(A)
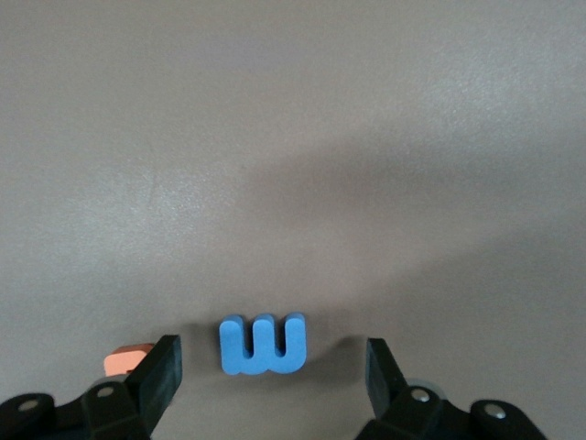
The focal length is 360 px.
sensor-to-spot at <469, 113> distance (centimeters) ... 15.0
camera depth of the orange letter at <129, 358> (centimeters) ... 15.4
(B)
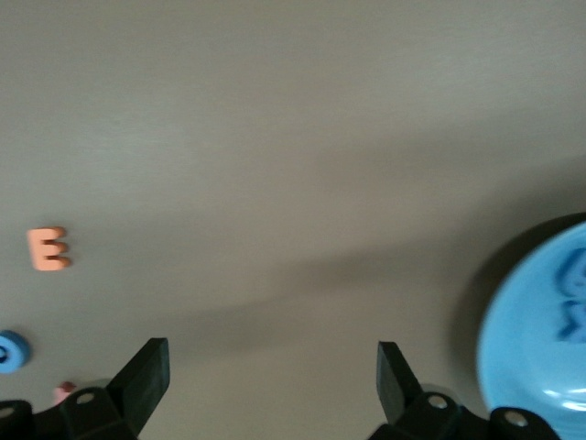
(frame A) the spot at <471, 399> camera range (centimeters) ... 16.0
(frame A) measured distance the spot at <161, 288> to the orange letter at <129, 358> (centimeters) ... 3.3
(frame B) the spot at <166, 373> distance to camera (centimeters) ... 15.0
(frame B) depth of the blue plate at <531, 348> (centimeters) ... 26.4
